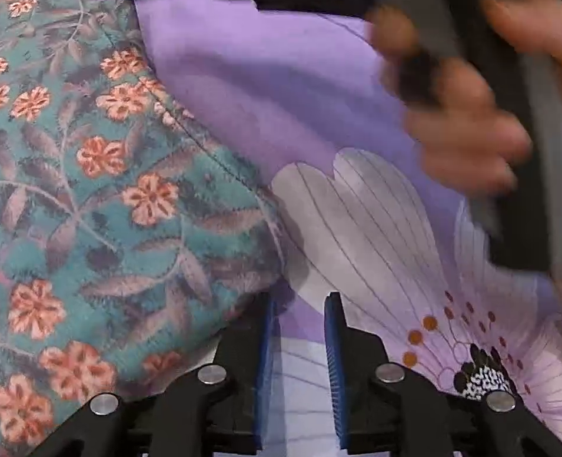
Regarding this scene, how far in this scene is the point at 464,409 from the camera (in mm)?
70

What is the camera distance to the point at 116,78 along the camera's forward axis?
13.6 centimetres

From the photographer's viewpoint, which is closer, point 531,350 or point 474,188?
point 474,188

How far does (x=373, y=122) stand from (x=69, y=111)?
0.150 m

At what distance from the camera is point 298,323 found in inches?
4.93

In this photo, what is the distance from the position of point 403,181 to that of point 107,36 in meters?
0.167

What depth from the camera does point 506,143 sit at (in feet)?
0.312

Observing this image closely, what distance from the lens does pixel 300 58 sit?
191mm

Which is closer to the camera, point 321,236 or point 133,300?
point 133,300

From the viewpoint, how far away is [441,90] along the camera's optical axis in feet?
0.339

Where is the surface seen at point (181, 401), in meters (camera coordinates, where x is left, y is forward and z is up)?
(0.022, 0.071, -0.038)

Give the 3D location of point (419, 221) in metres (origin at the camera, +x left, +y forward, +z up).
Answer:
(-0.067, 0.167, 0.003)

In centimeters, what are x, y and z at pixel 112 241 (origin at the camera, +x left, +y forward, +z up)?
(5.3, 10.6, -0.5)

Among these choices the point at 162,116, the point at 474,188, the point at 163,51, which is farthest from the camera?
the point at 163,51

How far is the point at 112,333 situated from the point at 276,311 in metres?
0.056

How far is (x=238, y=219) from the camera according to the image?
128 mm

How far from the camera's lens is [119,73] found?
0.138m

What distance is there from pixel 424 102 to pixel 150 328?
0.377ft

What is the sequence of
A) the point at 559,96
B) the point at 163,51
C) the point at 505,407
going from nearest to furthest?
the point at 505,407 < the point at 559,96 < the point at 163,51

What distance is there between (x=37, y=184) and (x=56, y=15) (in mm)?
110

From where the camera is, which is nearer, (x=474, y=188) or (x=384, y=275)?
(x=474, y=188)

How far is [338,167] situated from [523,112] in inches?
3.47

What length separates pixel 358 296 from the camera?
0.137 m
